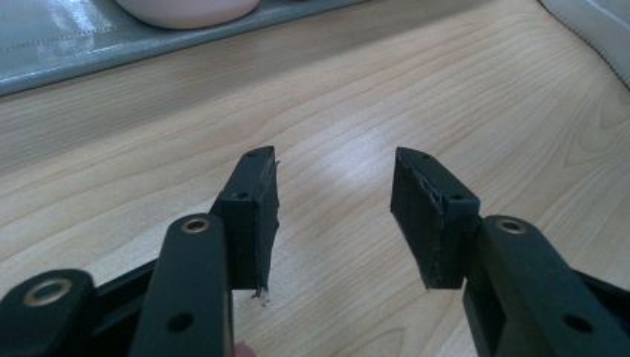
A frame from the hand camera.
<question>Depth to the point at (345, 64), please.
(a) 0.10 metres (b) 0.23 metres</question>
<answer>(b) 0.23 metres</answer>
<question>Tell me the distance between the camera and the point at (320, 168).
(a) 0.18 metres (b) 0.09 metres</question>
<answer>(a) 0.18 metres</answer>
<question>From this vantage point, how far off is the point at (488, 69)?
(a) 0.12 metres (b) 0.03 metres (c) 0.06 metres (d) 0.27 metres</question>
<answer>(d) 0.27 metres</answer>
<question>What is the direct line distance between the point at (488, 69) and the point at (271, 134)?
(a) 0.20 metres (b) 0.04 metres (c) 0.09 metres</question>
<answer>(a) 0.20 metres</answer>
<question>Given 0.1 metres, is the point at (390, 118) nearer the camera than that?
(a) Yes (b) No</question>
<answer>(b) No</answer>
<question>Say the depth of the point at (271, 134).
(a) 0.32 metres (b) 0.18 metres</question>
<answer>(b) 0.18 metres</answer>
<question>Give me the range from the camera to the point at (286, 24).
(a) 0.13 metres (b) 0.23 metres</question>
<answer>(b) 0.23 metres</answer>
